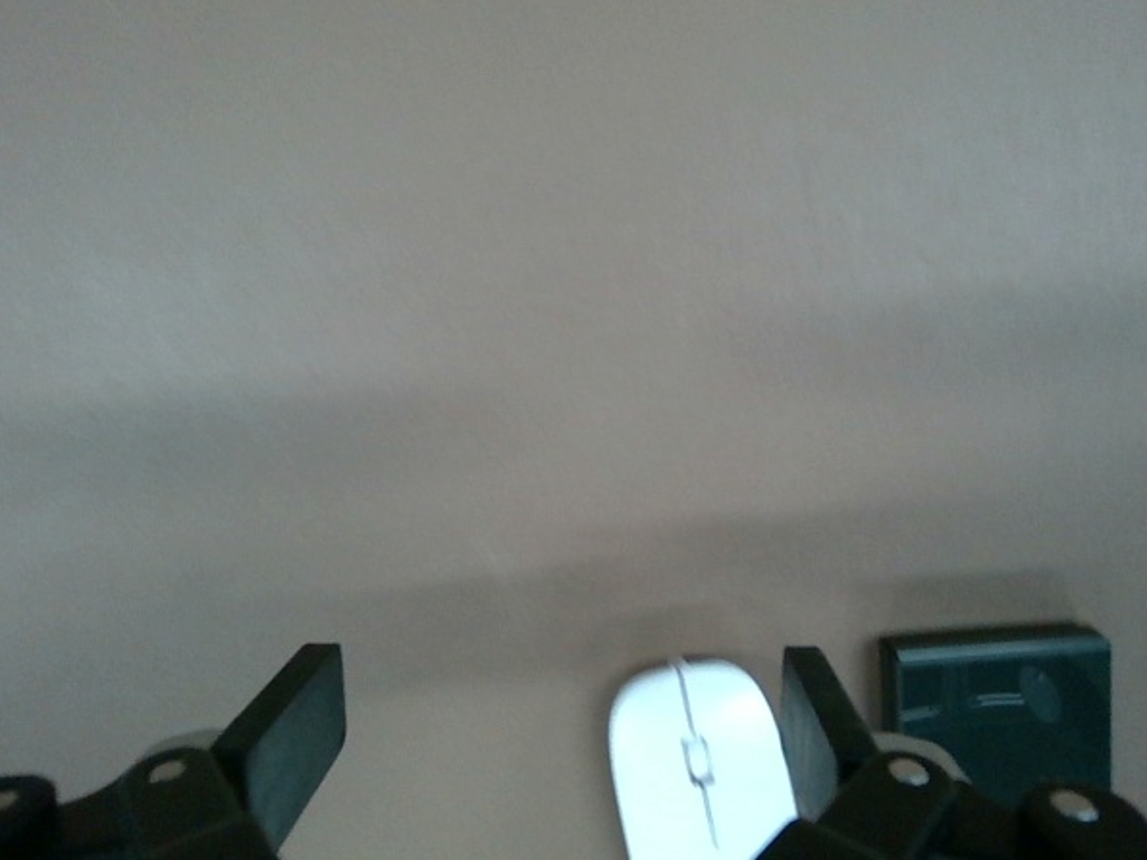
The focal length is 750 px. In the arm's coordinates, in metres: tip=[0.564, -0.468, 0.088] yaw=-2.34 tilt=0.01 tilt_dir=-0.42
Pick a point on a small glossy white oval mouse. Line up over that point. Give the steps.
Small glossy white oval mouse: at (696, 754)
Where the gripper would land: (580, 565)
Error right in the picture: about 0.037 m
Error up in the picture: about -0.057 m
Picture right, in the arm's axes = (cos(yaw), sin(yaw)) = (cos(-2.34), sin(-2.34)) = (-0.696, -0.718)
Picture up, in the arm's axes = (-sin(yaw), cos(yaw)) = (0.718, -0.696)
Move = error right * picture right + error up * picture up = 0.037 * (-0.696, -0.718) + (-0.057) * (0.718, -0.696) = (-0.067, 0.013) m
New position = tip + move = (0.564, -0.468) + (-0.067, 0.013) = (0.497, -0.455) m
Length of the move = sqrt((-0.067)^2 + 0.013^2) = 0.068 m
Lined up before the move (within 0.02 m)? 0.068 >= 0.02, so no
